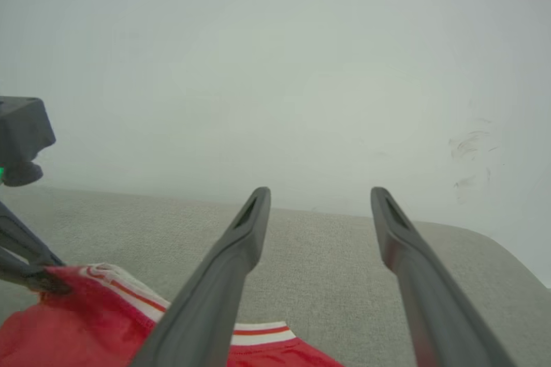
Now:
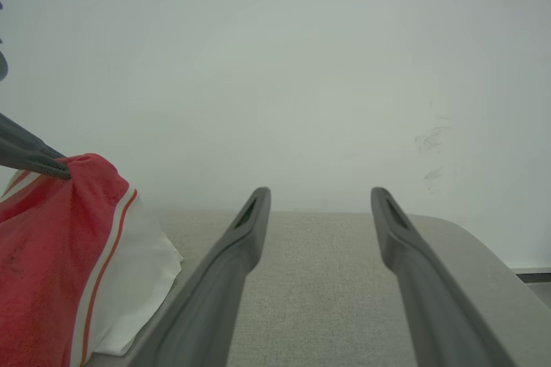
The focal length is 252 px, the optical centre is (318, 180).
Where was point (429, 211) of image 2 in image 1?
[457, 221]
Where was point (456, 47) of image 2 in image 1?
[502, 45]
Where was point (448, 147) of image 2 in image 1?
[484, 153]
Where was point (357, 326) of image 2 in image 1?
[389, 353]
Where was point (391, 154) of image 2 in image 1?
[421, 157]
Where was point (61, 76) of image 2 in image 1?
[85, 57]
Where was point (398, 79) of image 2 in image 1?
[436, 77]
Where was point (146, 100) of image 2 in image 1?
[169, 86]
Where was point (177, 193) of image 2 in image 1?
[195, 184]
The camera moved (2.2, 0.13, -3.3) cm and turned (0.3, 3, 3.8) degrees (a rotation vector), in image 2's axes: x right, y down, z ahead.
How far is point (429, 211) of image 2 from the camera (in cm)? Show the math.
In image 1: (457, 221)
Lens distortion: small
With the camera's turn undone = (457, 221) rotated by (-0.3, -3, -3.8) degrees = (443, 213)
Disparity in x = 443 - 429 = 14 px
Pixels from centre = 443 - 318 = 125 px
Depth = (focal length * move right - pixels from centre * move ahead) / disparity = (252 * 2.2 - 125 * (-3.3)) / 14 = (554.4 - (-412.5)) / 14 = 966.9 / 14 = 69.1 cm
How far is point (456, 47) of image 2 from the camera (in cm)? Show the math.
In image 1: (502, 45)
Lens distortion: too large to triangulate
Estimated depth ≈ 54.3 cm
